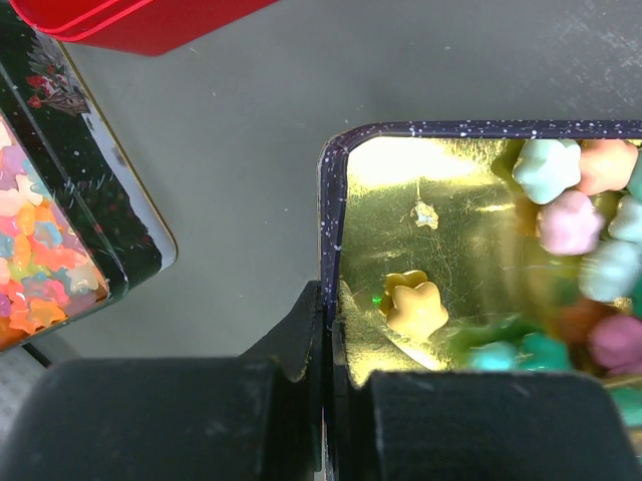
which one closer to camera, the red tray near <131, 20> or the spot at <149, 123>? the red tray near <131, 20>
Find the distance between the red tray near <131, 20> and the gold-lined tin near <450, 189>. 14.7 cm
Judge whether the gold-lined tin near <450, 189> lies more than 6 cm away from the camera. yes
I'm wondering how far the spot at <550, 258> is from the spot at <149, 123>. 21.9 cm
